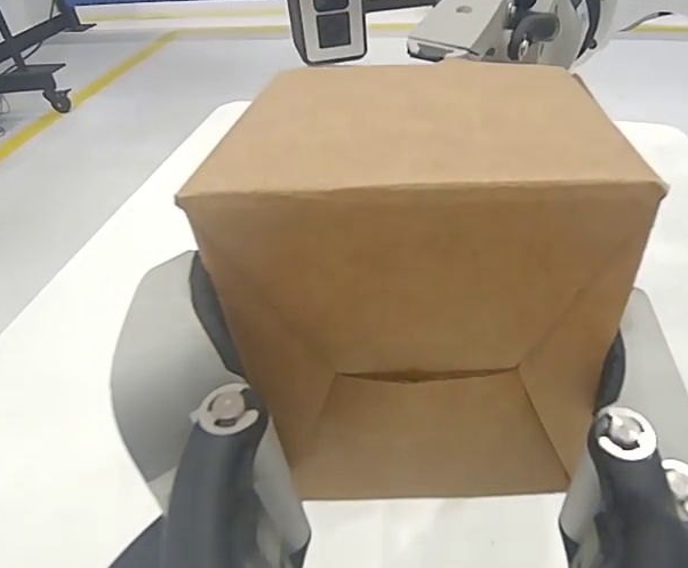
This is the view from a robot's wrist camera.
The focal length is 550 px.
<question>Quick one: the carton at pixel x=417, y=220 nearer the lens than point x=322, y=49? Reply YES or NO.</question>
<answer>YES</answer>
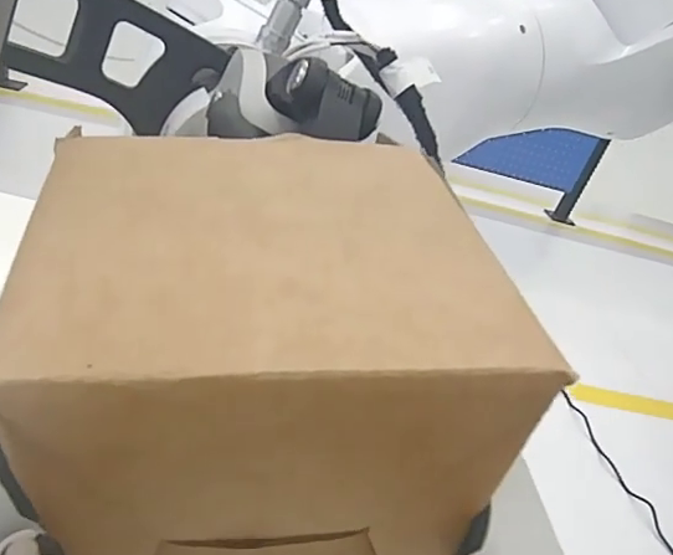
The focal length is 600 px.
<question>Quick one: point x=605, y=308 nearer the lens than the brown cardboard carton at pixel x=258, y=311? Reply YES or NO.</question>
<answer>NO</answer>
